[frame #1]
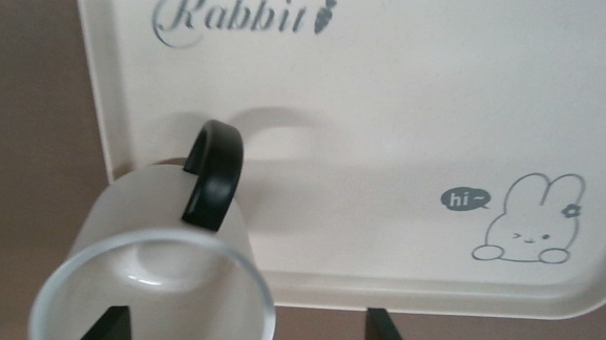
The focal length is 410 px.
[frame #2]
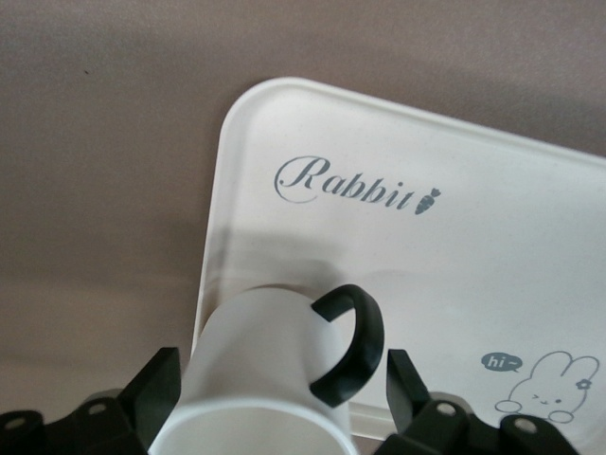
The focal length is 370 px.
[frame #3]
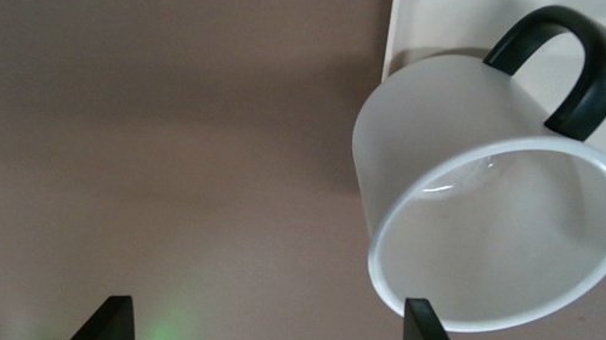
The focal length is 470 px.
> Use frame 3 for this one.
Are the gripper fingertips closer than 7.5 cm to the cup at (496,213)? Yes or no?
no
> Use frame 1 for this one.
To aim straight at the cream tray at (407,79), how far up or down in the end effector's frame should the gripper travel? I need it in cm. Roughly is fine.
up by 11 cm
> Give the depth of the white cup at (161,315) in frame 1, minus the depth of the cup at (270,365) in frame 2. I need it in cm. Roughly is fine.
6 cm
